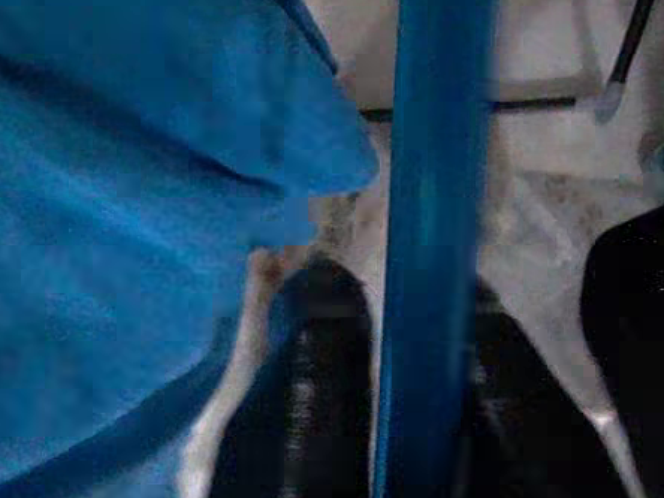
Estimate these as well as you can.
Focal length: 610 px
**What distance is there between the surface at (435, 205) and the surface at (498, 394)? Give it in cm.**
2.2 centimeters

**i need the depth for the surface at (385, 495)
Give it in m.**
0.067 meters

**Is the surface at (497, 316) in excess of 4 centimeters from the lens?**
Yes

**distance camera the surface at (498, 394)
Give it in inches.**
2.6 inches

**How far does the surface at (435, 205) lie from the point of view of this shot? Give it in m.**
0.062 meters

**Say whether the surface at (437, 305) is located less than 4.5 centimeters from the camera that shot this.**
No

